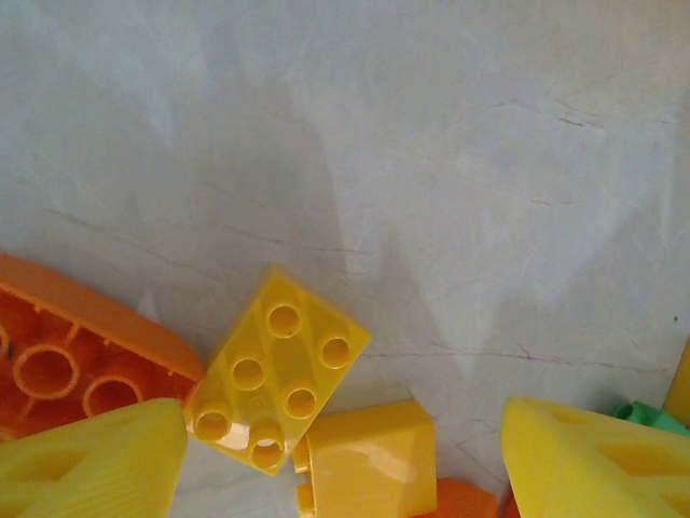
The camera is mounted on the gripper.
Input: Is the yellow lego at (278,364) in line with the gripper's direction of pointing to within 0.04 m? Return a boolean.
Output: True
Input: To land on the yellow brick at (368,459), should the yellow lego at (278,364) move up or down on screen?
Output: Down.
